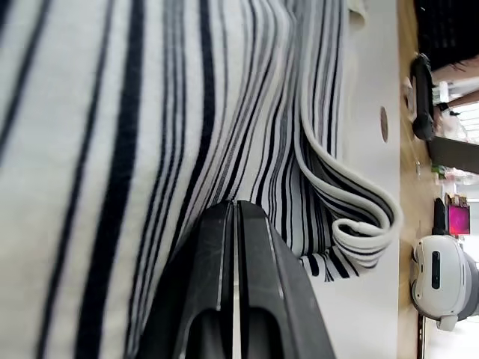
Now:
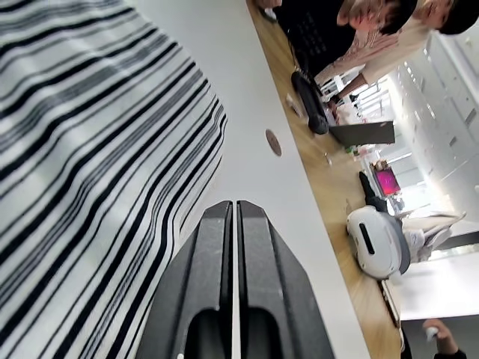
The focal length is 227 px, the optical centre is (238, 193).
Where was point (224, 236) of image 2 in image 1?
on the gripper
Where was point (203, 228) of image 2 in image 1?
on the gripper
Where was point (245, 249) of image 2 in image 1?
on the gripper
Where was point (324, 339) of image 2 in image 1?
on the gripper
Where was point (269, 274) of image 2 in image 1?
on the gripper
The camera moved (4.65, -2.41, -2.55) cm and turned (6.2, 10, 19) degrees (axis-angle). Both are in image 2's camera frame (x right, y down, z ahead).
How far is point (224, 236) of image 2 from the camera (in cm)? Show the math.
Match in image 1: it moves with the camera, so can't triangulate
Depth ≈ 7.2 cm
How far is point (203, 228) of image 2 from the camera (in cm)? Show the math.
Match in image 1: it moves with the camera, so can't triangulate
Depth ≈ 7.6 cm
